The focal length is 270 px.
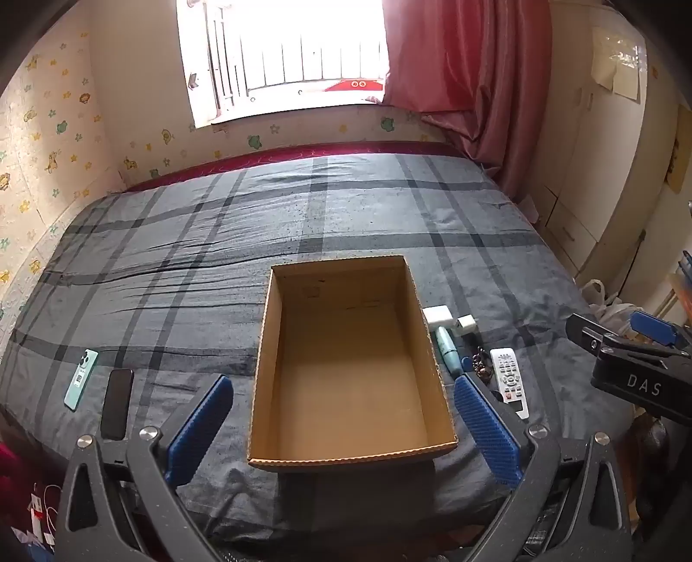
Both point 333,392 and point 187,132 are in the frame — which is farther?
point 187,132

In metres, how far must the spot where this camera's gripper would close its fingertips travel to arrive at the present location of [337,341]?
0.32

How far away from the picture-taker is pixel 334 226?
662mm

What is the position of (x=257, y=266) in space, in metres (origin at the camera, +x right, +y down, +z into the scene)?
(-0.192, -0.074, 0.585)

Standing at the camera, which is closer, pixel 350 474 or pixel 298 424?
pixel 350 474

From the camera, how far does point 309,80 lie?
1.36 meters

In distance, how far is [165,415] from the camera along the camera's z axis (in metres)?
0.35

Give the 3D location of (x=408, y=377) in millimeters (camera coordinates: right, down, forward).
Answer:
(105, 122, 394)

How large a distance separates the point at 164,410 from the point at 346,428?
31.3 centimetres

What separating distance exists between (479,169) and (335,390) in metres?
0.98

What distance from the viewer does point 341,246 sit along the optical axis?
60.8 cm

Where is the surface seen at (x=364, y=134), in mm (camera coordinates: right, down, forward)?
(118, -852, 1186)

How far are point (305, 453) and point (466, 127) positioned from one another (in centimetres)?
146.3

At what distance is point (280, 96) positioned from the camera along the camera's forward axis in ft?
4.62

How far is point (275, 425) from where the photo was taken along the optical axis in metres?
0.33

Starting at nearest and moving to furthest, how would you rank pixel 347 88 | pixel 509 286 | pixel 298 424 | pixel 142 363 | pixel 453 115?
pixel 298 424 → pixel 142 363 → pixel 509 286 → pixel 453 115 → pixel 347 88

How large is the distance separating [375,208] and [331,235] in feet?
0.56

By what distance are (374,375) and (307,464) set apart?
0.659 feet

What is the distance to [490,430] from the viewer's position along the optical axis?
0.247ft

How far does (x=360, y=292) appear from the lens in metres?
0.46

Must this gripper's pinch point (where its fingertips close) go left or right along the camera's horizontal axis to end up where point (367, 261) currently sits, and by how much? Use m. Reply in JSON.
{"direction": "right", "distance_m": 0.041}

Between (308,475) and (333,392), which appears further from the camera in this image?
(333,392)

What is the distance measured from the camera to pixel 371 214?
69.2 centimetres

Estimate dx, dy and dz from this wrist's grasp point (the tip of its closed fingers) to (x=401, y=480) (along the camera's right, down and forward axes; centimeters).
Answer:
(7.9, 20.4, 15.8)

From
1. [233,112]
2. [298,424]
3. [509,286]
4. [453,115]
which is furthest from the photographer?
[233,112]

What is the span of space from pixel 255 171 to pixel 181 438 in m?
1.04

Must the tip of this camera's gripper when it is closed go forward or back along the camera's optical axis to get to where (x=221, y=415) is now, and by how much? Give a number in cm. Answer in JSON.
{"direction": "back", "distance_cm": 3.5}
